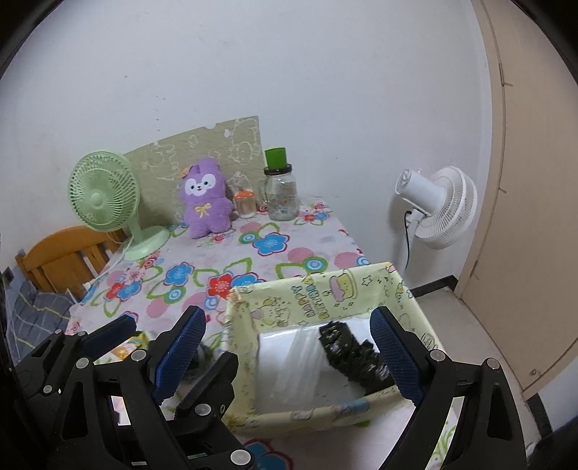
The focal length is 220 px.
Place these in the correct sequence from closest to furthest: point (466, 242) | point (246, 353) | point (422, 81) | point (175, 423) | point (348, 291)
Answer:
point (175, 423), point (246, 353), point (348, 291), point (422, 81), point (466, 242)

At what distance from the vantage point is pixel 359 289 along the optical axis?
258mm

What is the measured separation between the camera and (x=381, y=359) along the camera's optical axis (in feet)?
0.666

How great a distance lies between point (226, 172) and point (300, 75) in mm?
374

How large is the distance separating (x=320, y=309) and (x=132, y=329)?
0.691ft

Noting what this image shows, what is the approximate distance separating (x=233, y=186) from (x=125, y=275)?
1.366 ft

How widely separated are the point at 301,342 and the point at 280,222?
364 mm

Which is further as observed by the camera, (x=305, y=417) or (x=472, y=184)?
(x=472, y=184)

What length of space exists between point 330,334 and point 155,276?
420 mm

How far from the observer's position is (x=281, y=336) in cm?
28.1

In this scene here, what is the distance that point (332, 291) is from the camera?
257 millimetres

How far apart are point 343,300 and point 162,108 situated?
26.89 inches

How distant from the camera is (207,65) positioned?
442 mm

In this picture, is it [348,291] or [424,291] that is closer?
[348,291]

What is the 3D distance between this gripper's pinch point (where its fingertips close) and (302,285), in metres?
0.122

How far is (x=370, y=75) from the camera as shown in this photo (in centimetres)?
51.1

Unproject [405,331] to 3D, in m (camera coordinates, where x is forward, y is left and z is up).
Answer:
(0.083, -0.052, -0.037)

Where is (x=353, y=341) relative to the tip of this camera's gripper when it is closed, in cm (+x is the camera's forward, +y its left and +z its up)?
(9.8, -7.3, -6.9)

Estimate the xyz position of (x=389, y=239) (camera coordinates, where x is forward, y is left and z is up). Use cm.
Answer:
(86.1, -42.8, 3.6)

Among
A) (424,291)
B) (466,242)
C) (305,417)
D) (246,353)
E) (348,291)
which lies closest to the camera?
(305,417)

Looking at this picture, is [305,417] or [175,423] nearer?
[175,423]

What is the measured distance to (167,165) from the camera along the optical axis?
583 millimetres

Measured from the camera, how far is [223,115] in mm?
539

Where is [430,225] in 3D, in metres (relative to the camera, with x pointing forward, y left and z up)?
(0.599, -0.454, 0.071)

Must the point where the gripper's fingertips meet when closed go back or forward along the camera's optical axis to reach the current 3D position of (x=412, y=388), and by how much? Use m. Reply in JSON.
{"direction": "back", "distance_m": 0.068}

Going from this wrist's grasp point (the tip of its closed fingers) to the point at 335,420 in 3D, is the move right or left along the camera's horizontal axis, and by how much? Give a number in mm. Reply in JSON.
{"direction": "right", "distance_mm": 34}

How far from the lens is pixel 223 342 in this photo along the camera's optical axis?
186mm
